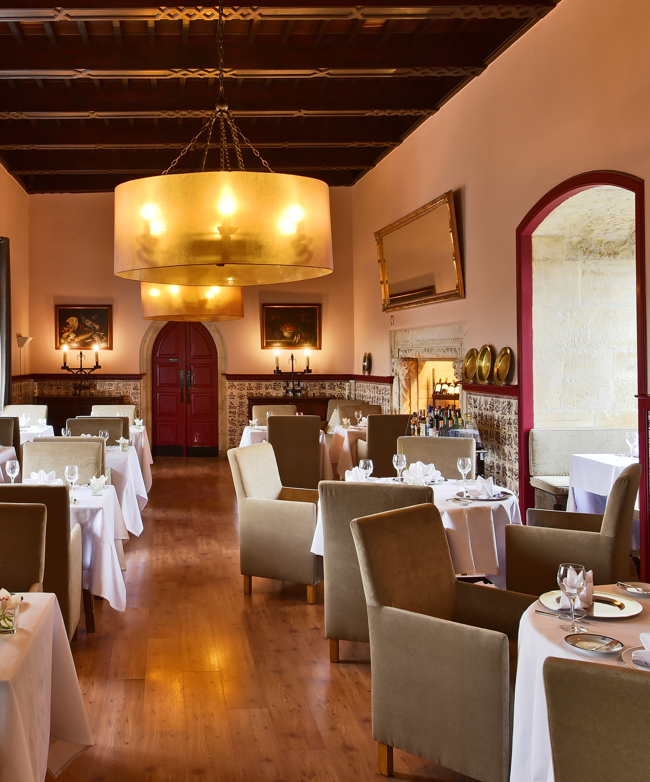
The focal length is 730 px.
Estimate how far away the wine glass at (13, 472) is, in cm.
441.8
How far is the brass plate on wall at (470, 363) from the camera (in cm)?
726.6
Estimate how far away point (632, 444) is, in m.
5.49
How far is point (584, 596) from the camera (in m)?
2.26
